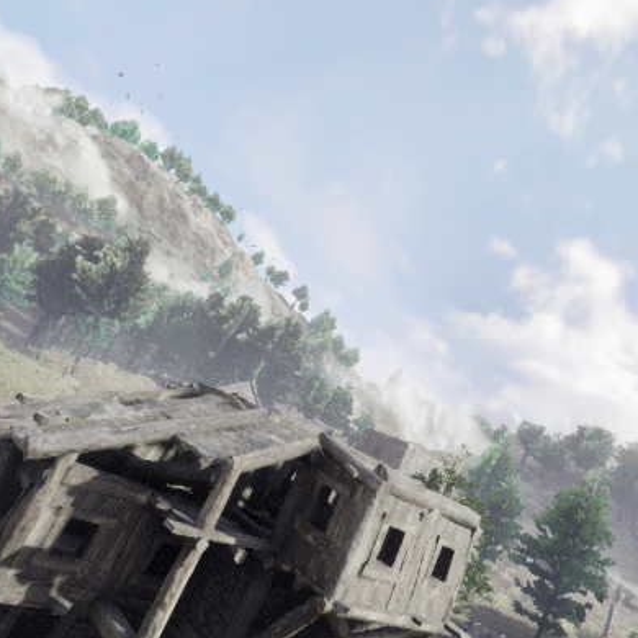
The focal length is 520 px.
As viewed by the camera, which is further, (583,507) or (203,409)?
(583,507)

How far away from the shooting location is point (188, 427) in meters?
13.3

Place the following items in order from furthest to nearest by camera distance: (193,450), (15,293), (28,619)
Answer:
(15,293), (28,619), (193,450)

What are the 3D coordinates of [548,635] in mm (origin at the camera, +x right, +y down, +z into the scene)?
(15978, 22050, 33059)

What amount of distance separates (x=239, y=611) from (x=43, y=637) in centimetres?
876

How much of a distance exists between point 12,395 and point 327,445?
22381 mm

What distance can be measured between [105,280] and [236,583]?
42121 millimetres

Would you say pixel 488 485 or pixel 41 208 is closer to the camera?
pixel 488 485

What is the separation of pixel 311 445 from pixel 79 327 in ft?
178

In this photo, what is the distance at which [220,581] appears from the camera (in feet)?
42.5

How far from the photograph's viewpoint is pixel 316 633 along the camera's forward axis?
13225 mm

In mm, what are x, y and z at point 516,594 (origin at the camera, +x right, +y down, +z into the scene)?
(16301, 22856, 39849)

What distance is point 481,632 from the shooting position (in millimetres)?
27197

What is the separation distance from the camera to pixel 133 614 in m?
12.5

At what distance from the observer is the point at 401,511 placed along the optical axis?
39.0ft

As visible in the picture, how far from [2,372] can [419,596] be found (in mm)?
26370

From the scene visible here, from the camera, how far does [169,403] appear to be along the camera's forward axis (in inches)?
643

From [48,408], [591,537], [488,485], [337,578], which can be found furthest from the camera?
[488,485]

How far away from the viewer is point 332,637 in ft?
40.8

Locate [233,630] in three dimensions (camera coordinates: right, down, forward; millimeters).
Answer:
(-2017, 7428, 11747)

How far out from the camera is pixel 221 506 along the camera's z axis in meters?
11.3

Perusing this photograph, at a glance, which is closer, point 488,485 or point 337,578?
point 337,578

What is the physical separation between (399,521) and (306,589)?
2642 mm
